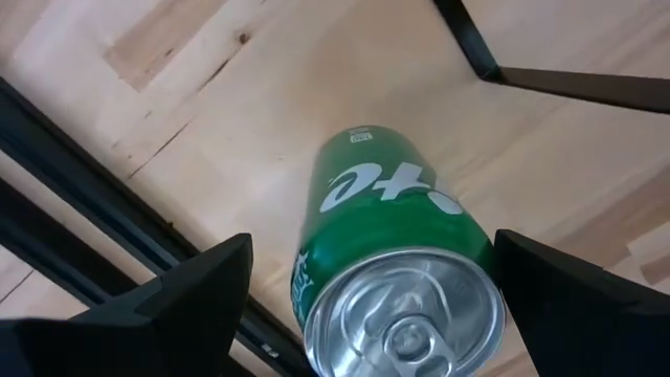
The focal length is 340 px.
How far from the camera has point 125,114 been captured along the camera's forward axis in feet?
0.618

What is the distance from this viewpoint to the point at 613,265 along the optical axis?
0.745ft

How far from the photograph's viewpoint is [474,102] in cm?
18.6

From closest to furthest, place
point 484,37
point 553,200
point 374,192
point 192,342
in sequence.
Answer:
point 192,342, point 374,192, point 484,37, point 553,200

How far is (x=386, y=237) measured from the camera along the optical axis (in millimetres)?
85

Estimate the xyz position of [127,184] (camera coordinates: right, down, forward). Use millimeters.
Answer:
(-127, -4, 204)

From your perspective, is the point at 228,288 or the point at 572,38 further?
the point at 572,38

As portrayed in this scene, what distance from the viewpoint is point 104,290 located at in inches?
8.50

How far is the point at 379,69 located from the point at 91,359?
0.169 meters

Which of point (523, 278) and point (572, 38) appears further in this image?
point (572, 38)

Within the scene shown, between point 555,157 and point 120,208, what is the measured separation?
0.258m

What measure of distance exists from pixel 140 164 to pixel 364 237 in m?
0.169

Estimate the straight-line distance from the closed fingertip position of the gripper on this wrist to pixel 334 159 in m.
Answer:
0.050

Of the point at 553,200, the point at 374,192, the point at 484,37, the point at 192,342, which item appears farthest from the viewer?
the point at 553,200

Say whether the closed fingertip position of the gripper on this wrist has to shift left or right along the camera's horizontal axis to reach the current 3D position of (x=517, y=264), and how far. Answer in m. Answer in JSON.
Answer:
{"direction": "right", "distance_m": 0.038}

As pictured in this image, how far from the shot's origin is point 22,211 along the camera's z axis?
0.661 feet

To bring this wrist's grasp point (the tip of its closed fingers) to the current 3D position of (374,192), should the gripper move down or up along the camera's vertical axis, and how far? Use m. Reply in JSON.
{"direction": "up", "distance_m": 0.019}

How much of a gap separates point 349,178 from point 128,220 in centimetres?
15.5

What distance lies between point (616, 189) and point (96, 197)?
309 mm

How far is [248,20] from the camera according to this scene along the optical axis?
170 millimetres

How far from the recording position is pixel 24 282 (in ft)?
0.725

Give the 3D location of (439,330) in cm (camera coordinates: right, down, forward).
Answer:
(2.6, 3.5, 8.5)

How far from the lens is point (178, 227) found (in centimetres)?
21.5

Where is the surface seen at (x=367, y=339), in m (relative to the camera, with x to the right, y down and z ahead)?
(0.008, 0.038, 0.087)

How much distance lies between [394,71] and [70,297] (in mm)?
253

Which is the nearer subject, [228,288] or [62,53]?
[228,288]

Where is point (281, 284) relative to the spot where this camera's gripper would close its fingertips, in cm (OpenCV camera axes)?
(-4.9, 4.5, 12.3)
